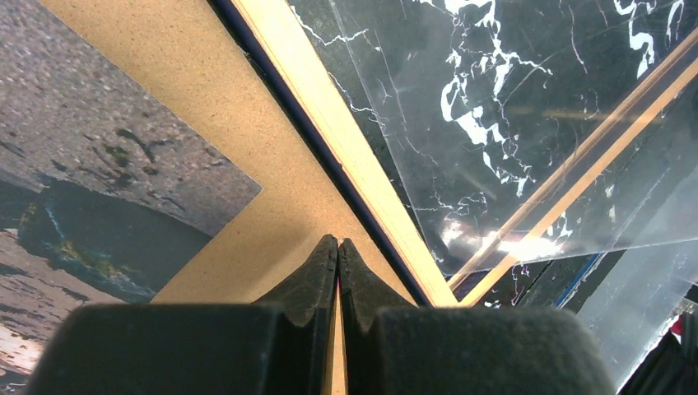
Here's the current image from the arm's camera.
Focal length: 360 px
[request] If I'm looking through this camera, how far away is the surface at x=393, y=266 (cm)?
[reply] roughly 20.3 centimetres
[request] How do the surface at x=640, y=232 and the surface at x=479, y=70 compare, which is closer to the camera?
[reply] the surface at x=479, y=70
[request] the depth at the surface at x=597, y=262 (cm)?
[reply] roughly 36.4 centimetres
